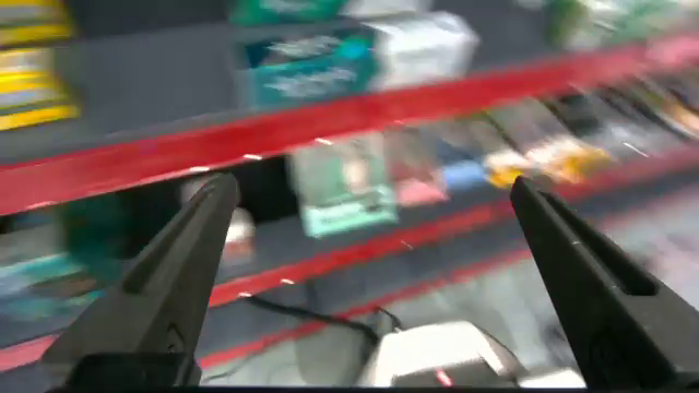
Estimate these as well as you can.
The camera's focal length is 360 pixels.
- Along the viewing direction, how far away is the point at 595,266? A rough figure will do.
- 9cm
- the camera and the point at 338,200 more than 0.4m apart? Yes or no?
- Yes
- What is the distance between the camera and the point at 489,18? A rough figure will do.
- 43cm
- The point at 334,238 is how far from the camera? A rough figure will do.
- 68cm
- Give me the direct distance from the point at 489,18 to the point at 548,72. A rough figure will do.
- 10cm
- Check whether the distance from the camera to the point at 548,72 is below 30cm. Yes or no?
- No
